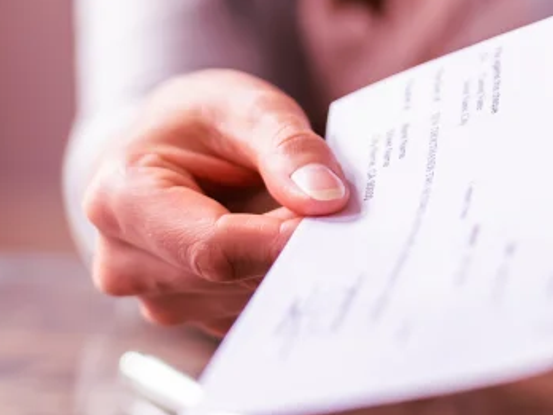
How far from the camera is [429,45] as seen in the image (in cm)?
48

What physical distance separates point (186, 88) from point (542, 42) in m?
0.14

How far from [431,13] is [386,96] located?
0.33 metres

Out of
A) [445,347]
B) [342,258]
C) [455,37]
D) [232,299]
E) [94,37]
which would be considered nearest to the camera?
[445,347]

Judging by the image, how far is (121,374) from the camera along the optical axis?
47 cm

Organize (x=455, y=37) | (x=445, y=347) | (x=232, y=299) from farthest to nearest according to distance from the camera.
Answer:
(x=455, y=37)
(x=232, y=299)
(x=445, y=347)

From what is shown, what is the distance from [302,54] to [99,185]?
391 millimetres

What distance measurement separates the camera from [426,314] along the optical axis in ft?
0.72

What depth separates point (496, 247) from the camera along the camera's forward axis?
0.23 metres

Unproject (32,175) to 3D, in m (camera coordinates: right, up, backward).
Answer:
(-0.51, 0.07, -1.99)

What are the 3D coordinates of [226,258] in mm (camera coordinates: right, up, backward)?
(-15, -16, -296)

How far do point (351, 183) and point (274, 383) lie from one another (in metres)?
0.09

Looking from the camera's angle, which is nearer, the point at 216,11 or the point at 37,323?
the point at 37,323

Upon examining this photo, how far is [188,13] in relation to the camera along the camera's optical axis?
68cm

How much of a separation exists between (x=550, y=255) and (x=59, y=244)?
1.14 metres

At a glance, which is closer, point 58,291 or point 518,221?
point 518,221

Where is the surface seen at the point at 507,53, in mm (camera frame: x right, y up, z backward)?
(73, 49, -309)

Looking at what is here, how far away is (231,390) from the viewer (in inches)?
8.7

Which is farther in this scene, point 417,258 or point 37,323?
point 37,323

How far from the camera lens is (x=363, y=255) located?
256 mm

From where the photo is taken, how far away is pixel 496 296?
21 centimetres

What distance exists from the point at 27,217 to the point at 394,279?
4.85ft

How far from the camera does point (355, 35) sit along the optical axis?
72 centimetres
